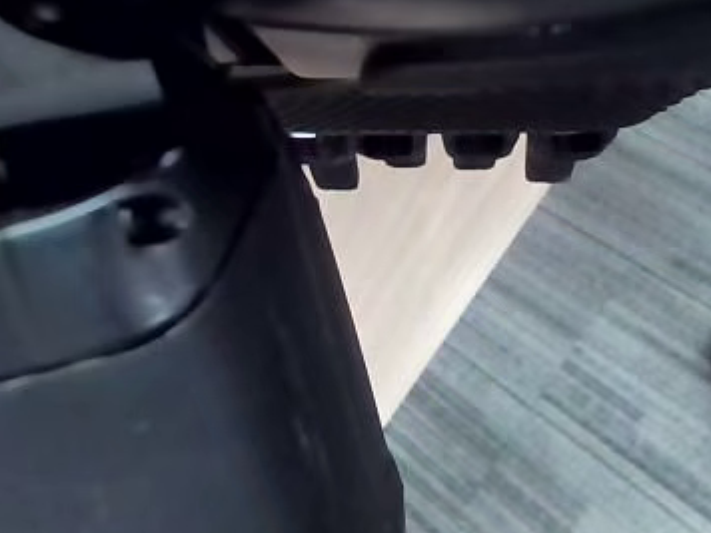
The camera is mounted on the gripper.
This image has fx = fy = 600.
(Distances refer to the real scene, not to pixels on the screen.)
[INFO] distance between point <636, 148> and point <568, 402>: 297 mm.
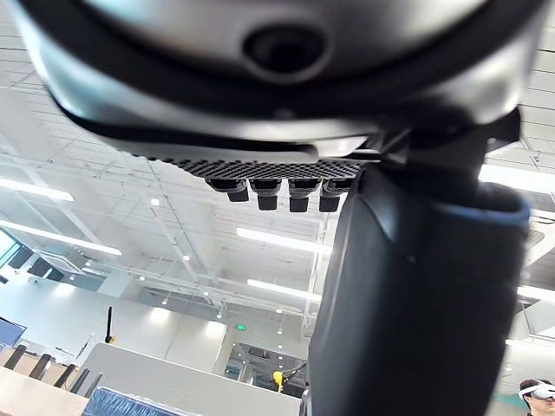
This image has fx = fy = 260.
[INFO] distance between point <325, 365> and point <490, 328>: 33 mm.
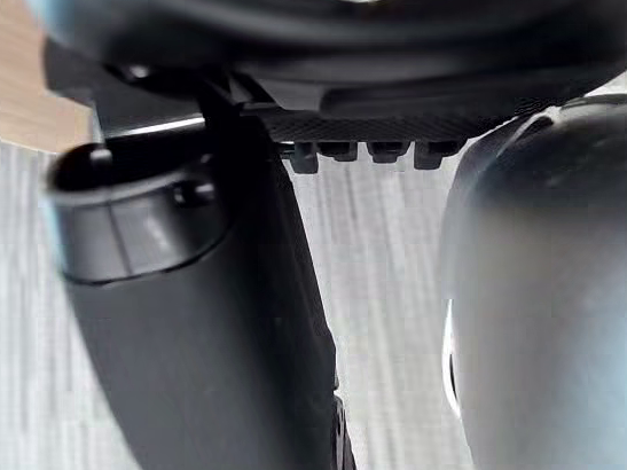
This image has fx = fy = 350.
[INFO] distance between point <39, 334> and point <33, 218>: 293 mm.
